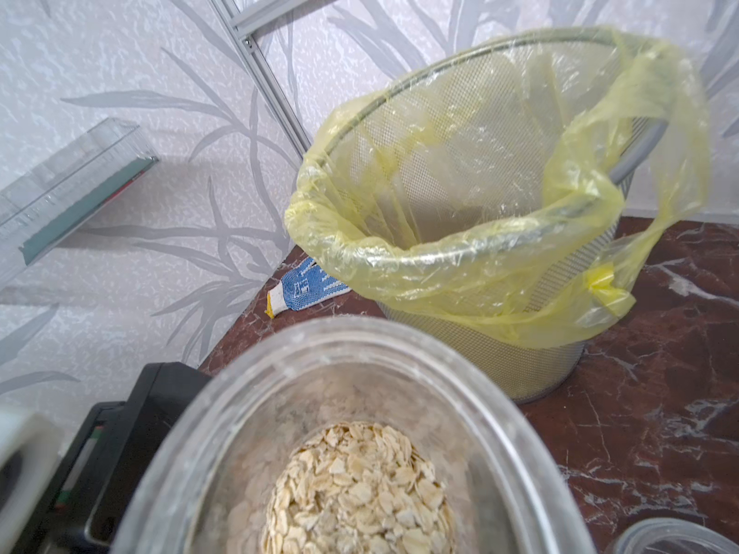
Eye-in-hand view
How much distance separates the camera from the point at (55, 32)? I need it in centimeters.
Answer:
44.8 centimeters or so.
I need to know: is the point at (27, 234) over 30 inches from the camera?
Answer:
no
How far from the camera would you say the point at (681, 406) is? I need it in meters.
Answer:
It's about 0.325 meters away.
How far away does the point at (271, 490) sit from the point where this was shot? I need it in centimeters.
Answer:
Maybe 9.1 centimeters.
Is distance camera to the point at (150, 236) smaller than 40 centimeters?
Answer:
no
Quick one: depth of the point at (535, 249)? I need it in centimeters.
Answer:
Looks like 16.2 centimeters.
